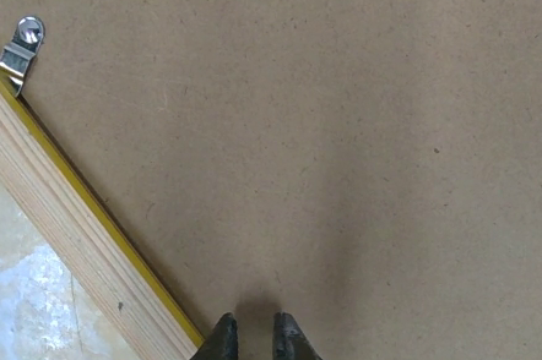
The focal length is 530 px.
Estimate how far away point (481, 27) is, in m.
0.142
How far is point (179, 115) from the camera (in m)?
0.148
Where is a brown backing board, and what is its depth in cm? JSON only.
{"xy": [429, 154], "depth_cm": 14.9}
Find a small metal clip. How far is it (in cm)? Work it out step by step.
Position in the image: (21, 49)
Edge pixels: (6, 81), (35, 17)
Apparent size = √((35 − 6)² + (81 − 17)²) = 70 px
True size ≈ 1.9 cm
Distance from the camera = focal length × true size ÷ apparent size = 530 × 1.9 ÷ 70 = 14.4 cm
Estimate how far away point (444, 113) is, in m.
0.146
